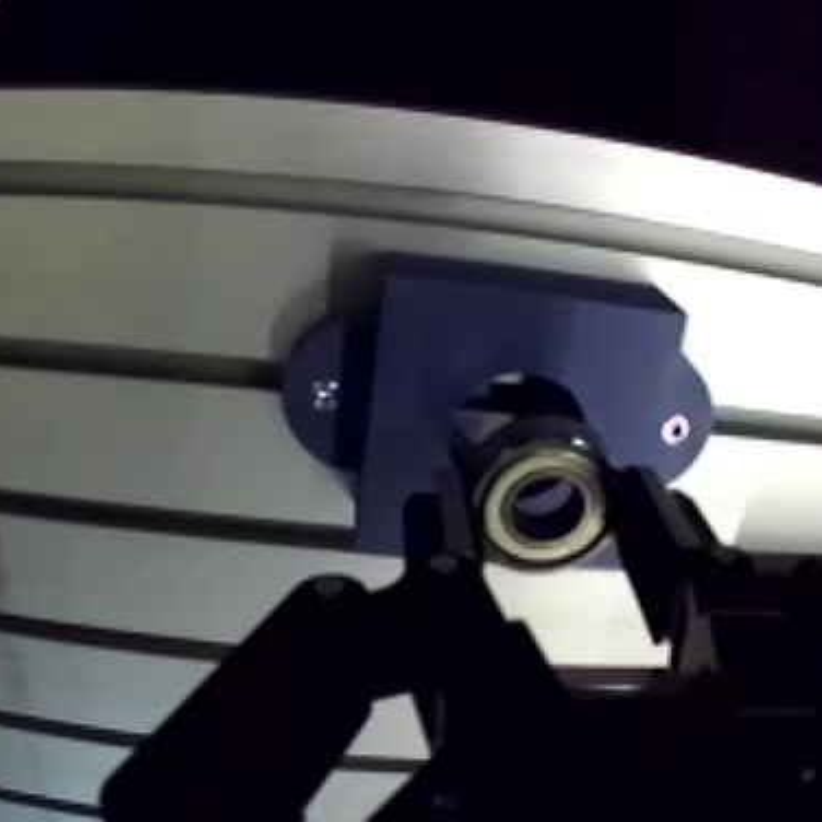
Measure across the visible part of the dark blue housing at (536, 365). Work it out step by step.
Real span ≈ 10.5 cm
Endpoints: (290, 432), (685, 325)
Apparent span = √((685 − 290)² + (432 − 325)²) = 409 px
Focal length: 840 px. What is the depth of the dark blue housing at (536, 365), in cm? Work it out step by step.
Depth = focal length × real span / apparent span = 840 × 10.5 / 409 = 21.6 cm
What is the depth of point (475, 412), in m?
0.196
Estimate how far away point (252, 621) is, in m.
0.261
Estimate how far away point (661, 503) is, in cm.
15.6
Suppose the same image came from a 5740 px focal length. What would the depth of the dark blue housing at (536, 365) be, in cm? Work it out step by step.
Depth = focal length × real span / apparent span = 5740 × 10.5 / 409 = 147.4 cm
